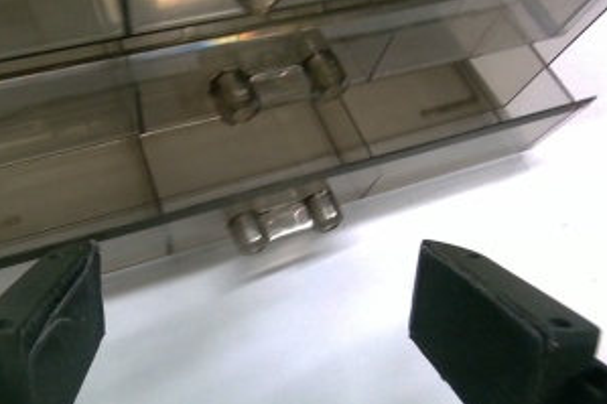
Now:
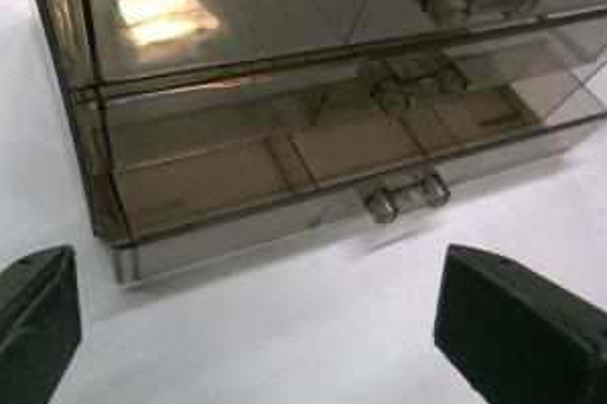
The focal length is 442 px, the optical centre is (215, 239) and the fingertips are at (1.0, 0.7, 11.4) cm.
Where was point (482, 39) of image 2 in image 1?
[387, 10]
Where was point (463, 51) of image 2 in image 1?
[354, 29]
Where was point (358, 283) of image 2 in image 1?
[235, 315]
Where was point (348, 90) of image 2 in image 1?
[174, 88]
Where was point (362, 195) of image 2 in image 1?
[227, 217]
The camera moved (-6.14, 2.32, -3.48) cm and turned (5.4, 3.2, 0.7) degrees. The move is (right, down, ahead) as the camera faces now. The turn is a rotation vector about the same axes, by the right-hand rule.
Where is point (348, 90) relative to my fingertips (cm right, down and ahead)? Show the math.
Same point in image 1: (174, 88)
Lens distortion: small
With the camera's turn undone = (174, 88) rotated by (-5.4, -3.2, -0.7) degrees = (149, 133)
Disparity in x = 149 - 348 = -199 px
Pixels from centre = 149 - 215 = -66 px
Depth = (focal length · move right - pixels from centre · move ahead) / disparity = (442 · (-6.14) - (-66) · (-3.48)) / (-199) = (-2713.88 - 229.68) / (-199) = -2943.56 / (-199) = 14.8 cm
Right of the camera = (x - centre x) · depth / focal length = (348 - 215) · 14.8 / 442 = 4.5 cm
Down from the camera = (y - centre y) · depth / focal length = (90 - 239) · 14.8 / 442 = -5.0 cm
Offset = (right, down, depth) - fingertips = (4.5, -5.0, 14.8) - (1.0, 0.7, 11.4) = (3.5, -5.7, 3.4) cm
Would the fingertips close on that exact spot? no
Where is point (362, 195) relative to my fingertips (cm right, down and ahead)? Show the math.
Same point in image 1: (227, 217)
Lens distortion: small
With the camera's turn undone = (227, 217) rotated by (-5.4, -3.2, -0.7) degrees = (202, 259)
Disparity in x = 202 - 362 = -160 px
Pixels from centre = 202 - 215 = -13 px
Depth = (focal length · move right - pixels from centre · move ahead) / disparity = (442 · (-6.14) - (-13) · (-3.48)) / (-160) = (-2713.88 - 45.24) / (-160) = -2759.12 / (-160) = 17.2 cm
Right of the camera = (x - centre x) · depth / focal length = (362 - 215) · 17.2 / 442 = 5.7 cm
Down from the camera = (y - centre y) · depth / focal length = (195 - 239) · 17.2 / 442 = -1.7 cm
Offset = (right, down, depth) - fingertips = (5.7, -1.7, 17.2) - (1.0, 0.7, 11.4) = (4.7, -2.4, 5.8) cm
Would the fingertips close on that exact spot? no
